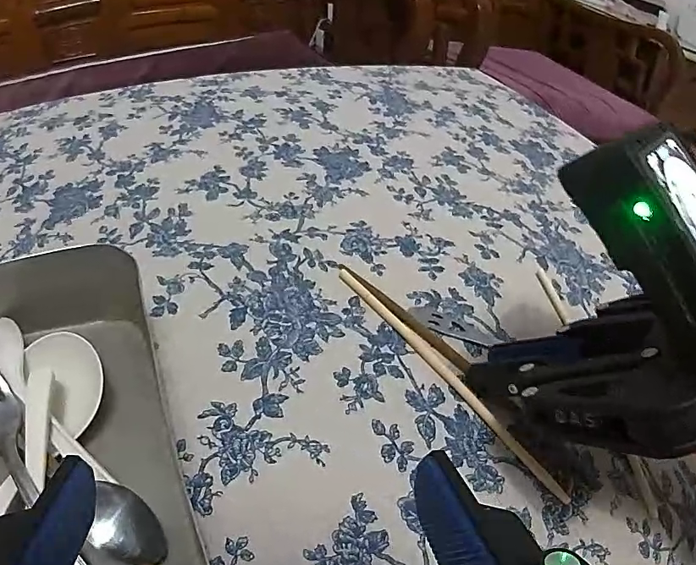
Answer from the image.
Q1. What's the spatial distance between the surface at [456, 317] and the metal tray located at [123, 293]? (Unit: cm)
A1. 19.8 cm

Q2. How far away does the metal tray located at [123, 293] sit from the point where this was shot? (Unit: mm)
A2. 263 mm

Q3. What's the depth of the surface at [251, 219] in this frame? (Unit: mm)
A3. 374 mm

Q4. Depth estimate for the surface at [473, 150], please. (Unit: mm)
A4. 516 mm

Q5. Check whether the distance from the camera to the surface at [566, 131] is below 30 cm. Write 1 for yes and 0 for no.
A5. 0

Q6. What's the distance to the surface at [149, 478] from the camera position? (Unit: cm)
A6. 20.9 cm

